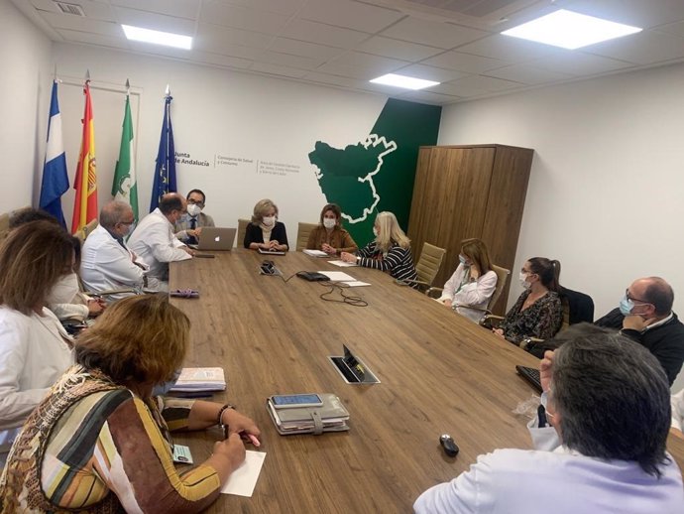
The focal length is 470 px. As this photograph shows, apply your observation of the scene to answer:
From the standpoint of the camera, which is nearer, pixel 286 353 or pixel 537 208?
pixel 286 353

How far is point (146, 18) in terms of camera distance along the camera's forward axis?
390 centimetres

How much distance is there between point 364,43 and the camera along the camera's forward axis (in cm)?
392

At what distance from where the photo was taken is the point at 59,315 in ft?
8.31

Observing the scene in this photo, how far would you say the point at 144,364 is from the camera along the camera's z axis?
115 centimetres

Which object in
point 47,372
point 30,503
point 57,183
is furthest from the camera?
point 57,183

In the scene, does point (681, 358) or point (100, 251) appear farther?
point (100, 251)

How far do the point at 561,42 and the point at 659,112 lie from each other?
1.14 meters

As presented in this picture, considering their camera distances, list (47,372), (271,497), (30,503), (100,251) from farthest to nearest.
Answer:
(100,251)
(47,372)
(271,497)
(30,503)

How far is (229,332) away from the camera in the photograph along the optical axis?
238 centimetres

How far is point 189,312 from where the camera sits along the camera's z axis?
2.63 m

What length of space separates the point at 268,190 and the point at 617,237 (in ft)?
13.4

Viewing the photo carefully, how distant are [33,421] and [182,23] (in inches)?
146

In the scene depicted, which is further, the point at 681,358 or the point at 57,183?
the point at 57,183

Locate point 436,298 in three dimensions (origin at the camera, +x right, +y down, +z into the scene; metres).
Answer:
(1.03, 0.45, 5.15)

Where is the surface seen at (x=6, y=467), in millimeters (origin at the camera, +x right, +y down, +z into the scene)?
(-781, 490, 1102)

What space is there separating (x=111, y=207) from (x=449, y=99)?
455cm

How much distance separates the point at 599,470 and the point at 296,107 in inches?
231

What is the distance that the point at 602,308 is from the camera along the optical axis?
13.7 ft

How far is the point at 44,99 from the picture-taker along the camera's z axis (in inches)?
197

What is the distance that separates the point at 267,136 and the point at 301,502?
18.0 feet

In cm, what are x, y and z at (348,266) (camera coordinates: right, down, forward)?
(6, 9, 457)

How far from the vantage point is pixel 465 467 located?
1.45 metres
